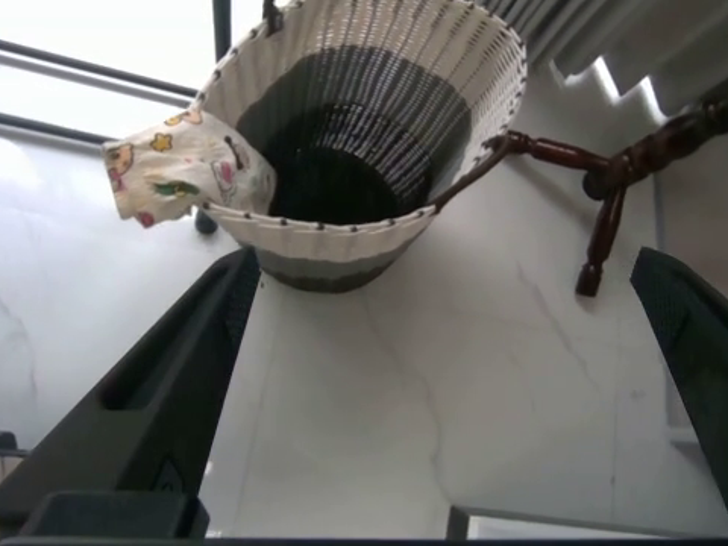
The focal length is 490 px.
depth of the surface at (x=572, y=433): 1.09 m.
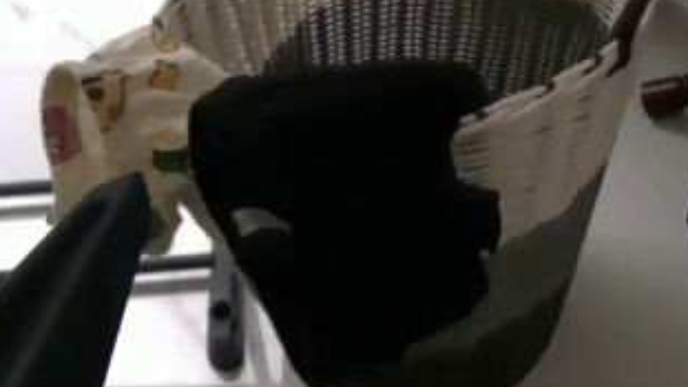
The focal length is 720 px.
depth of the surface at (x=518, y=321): 0.64 m.
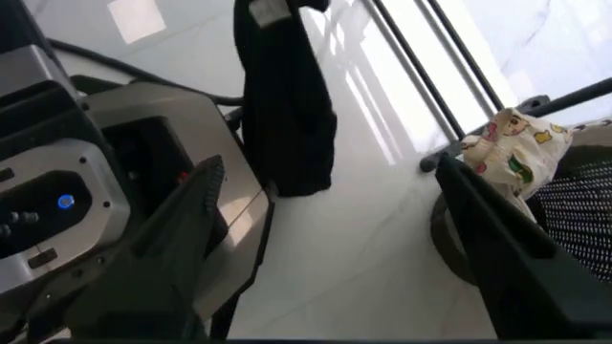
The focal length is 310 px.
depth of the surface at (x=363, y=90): 0.86 m.
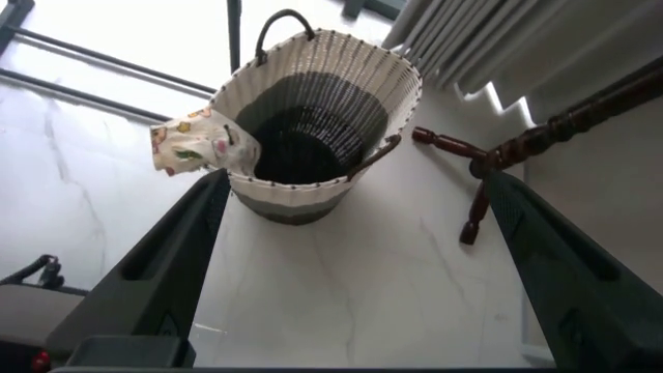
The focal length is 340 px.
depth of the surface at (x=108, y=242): 0.93 m.
